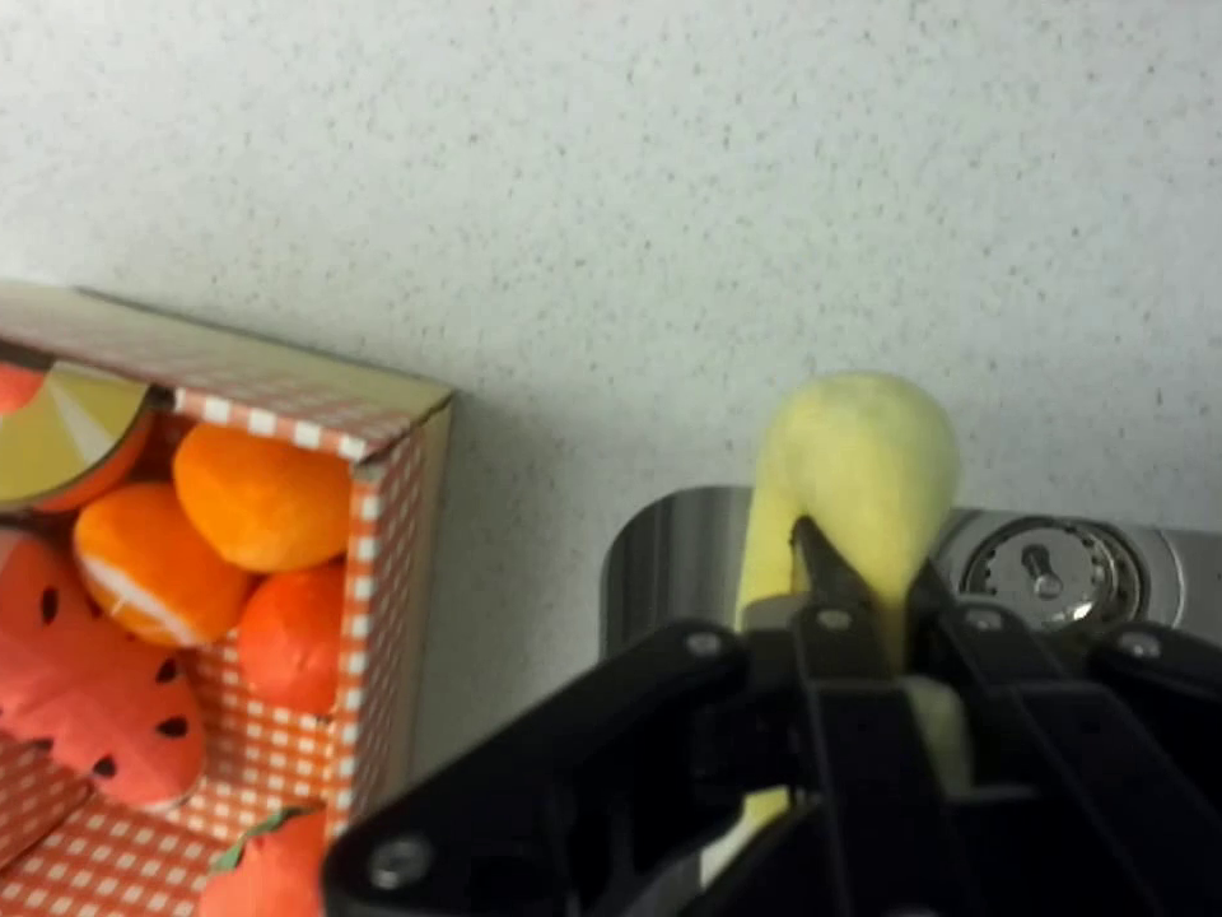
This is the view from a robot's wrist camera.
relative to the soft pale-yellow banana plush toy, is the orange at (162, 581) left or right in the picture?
left

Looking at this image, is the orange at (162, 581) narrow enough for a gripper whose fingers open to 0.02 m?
nope

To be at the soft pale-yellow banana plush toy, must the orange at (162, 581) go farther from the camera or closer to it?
closer

